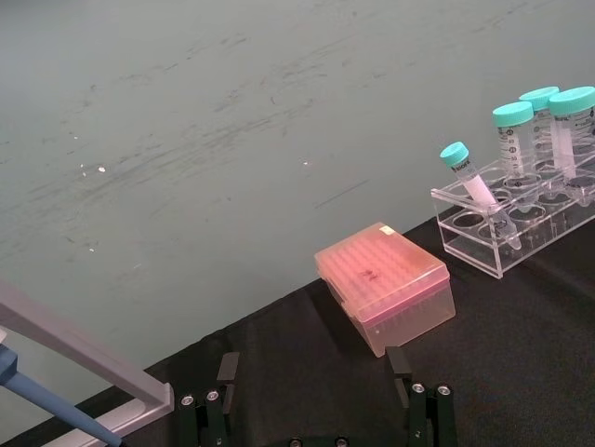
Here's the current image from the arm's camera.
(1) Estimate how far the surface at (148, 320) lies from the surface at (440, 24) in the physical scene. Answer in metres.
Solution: 0.787 m.
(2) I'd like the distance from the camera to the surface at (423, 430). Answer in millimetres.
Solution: 131 mm.
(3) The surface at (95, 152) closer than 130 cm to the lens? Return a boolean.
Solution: True
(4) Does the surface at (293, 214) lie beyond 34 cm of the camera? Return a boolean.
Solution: True
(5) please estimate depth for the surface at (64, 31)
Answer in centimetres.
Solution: 51.9 cm.
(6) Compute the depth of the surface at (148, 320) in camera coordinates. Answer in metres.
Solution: 0.686 m.
